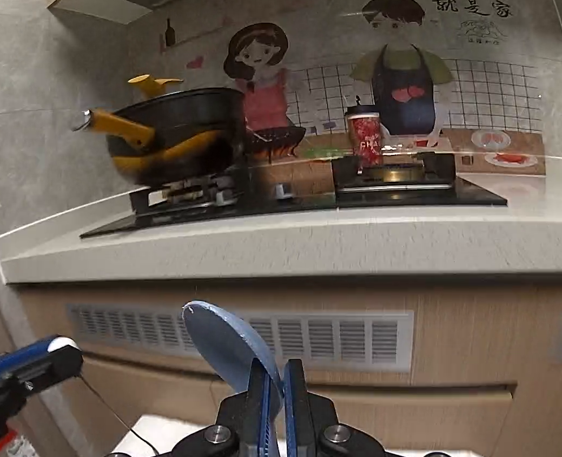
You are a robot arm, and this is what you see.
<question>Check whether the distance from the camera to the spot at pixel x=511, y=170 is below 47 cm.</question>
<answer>nope</answer>
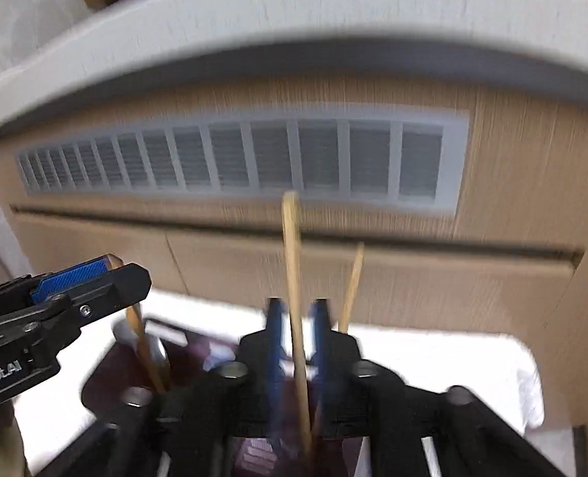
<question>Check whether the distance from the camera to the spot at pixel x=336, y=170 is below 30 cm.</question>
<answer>yep</answer>
